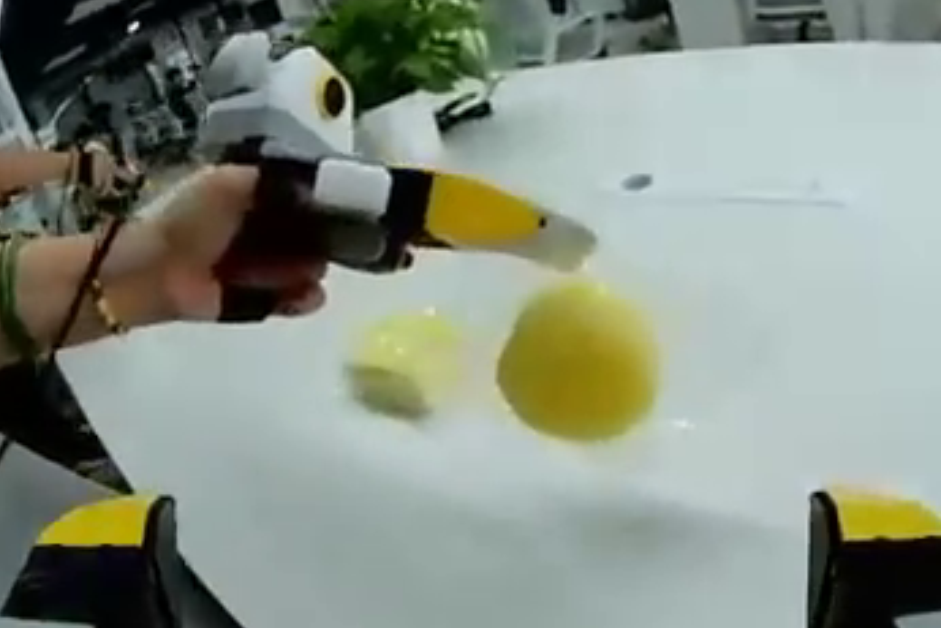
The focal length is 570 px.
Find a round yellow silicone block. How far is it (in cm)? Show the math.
Position in the image: (577, 371)
Opposite edges: (515, 329), (654, 399)
Size in pixels = √((654 − 515)² + (399 − 329)²) = 156 px
True size ≈ 7.2 cm
Distance from the camera = focal length × true size / size in pixels = 570 × 7.2 / 156 = 26.3 cm
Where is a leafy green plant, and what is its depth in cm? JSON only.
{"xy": [401, 42], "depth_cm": 85.5}
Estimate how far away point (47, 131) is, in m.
4.443
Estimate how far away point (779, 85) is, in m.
0.803
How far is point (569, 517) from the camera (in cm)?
32.3
